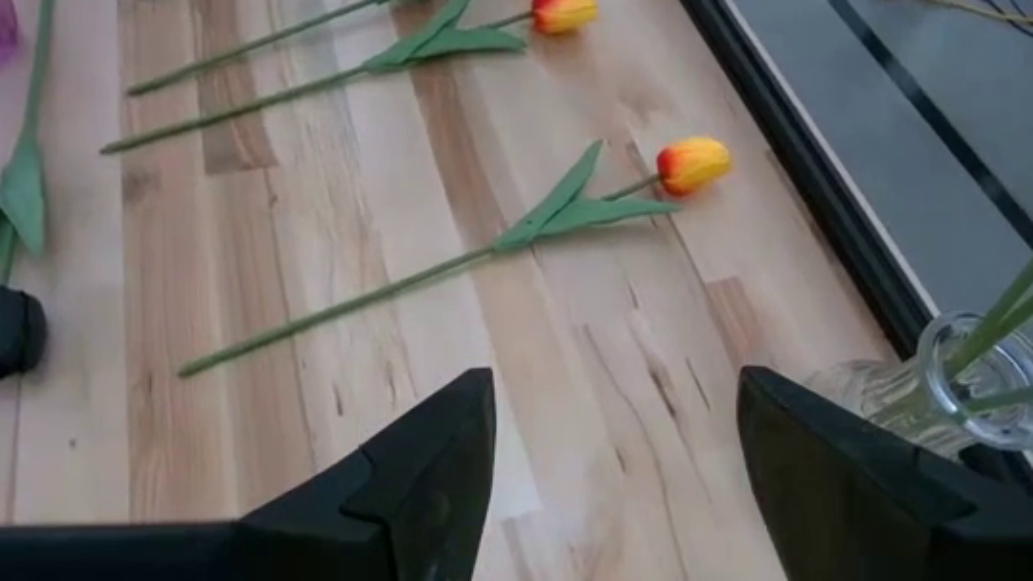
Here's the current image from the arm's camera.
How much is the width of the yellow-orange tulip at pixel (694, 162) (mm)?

around 30 millimetres

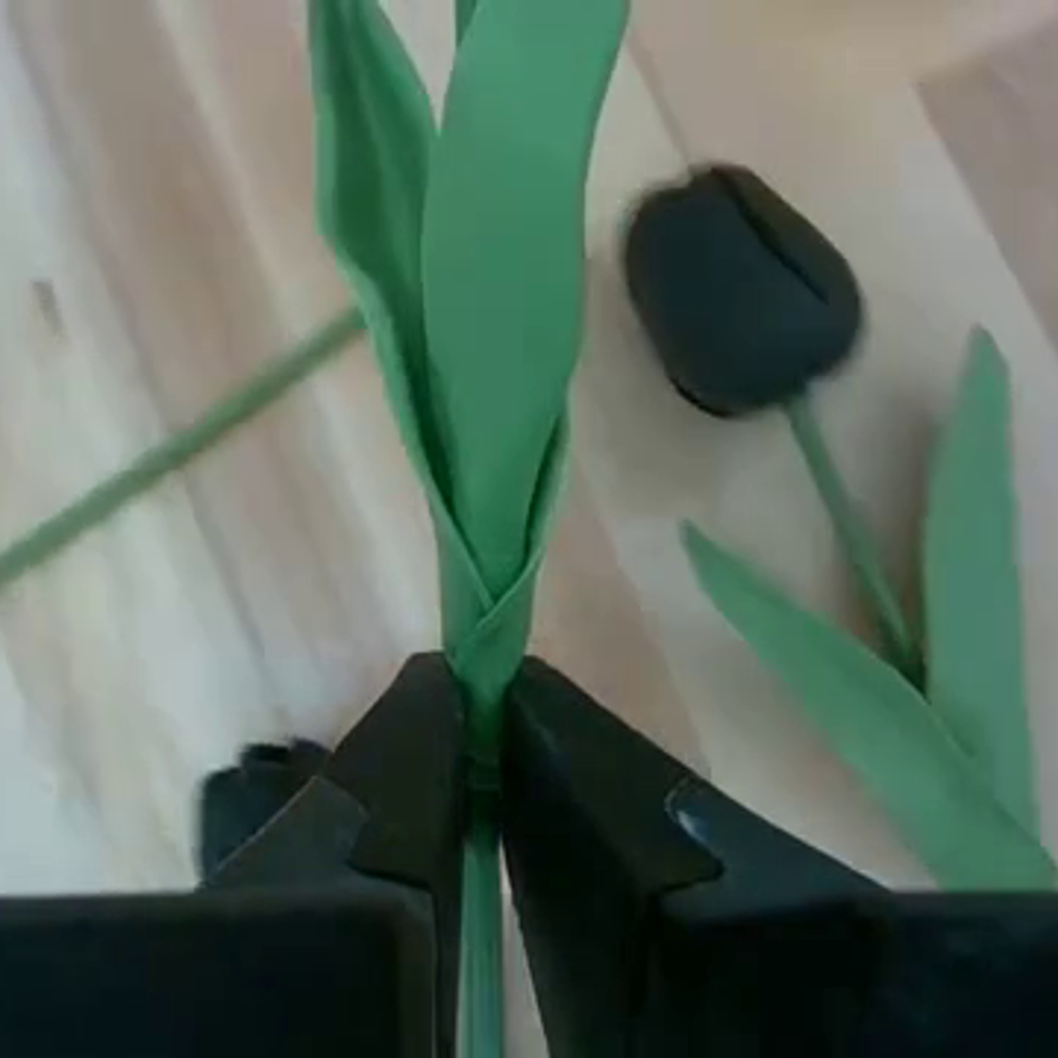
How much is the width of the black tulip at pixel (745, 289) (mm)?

around 32 millimetres

